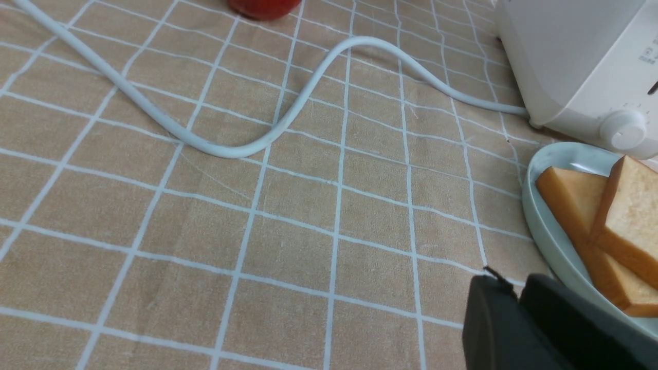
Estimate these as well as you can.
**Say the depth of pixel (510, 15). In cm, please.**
Approx. 51cm

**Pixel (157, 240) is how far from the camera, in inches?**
Approx. 8in

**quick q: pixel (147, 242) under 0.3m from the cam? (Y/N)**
Y

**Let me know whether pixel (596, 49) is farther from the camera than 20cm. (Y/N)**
Y

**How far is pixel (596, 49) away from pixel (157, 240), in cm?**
Approx. 34cm

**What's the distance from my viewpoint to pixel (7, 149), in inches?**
Approx. 8in

